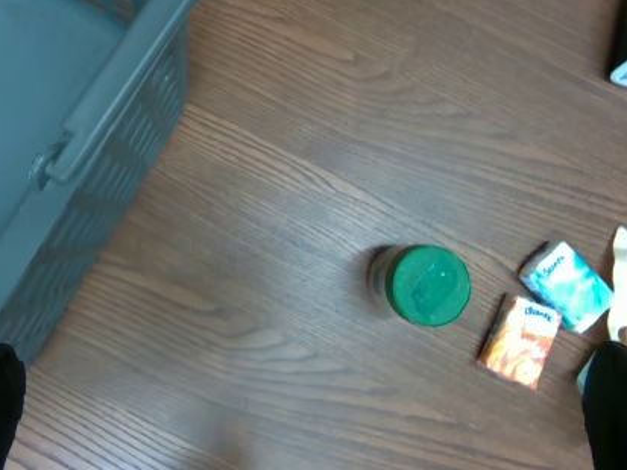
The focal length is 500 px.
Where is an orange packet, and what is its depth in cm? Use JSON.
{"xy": [518, 346], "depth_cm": 45.3}
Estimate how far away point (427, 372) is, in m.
0.47
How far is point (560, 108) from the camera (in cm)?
51.3
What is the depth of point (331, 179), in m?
0.48
